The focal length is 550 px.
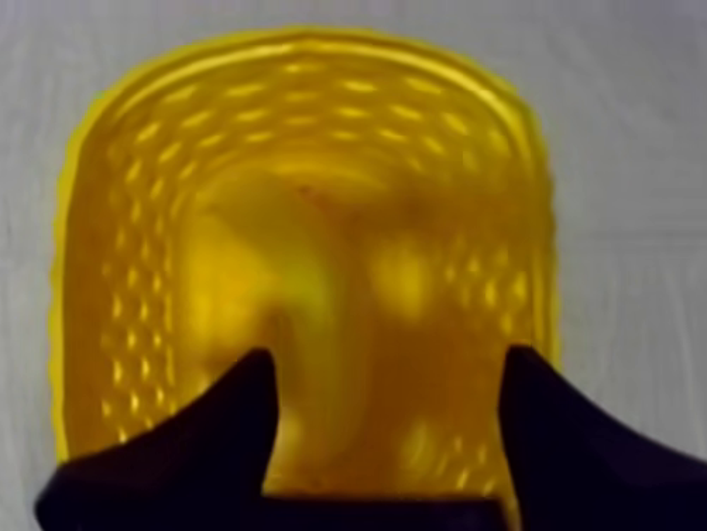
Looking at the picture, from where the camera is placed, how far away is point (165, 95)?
0.19 m

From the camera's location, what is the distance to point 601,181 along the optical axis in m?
0.30

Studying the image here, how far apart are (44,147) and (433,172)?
22.3 cm

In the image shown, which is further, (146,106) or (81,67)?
(81,67)

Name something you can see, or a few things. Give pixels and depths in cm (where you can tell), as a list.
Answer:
- basket (106, 212): 19.2 cm
- banana (263, 283)

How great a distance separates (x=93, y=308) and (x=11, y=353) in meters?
0.13

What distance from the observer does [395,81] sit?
0.21m

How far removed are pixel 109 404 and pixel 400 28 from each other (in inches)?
9.98

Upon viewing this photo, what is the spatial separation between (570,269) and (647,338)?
66 mm

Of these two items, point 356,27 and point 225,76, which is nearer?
point 225,76

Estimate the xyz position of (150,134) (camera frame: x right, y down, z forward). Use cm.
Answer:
(-7.9, -5.0, 19.8)

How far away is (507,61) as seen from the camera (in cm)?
30.6

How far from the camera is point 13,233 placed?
0.27 meters

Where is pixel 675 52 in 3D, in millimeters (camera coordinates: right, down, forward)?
(224, -153, 318)

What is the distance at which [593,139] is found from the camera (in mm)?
304

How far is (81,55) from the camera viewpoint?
0.29m

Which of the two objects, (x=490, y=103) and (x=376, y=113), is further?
(x=376, y=113)

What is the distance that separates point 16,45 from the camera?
0.28 meters
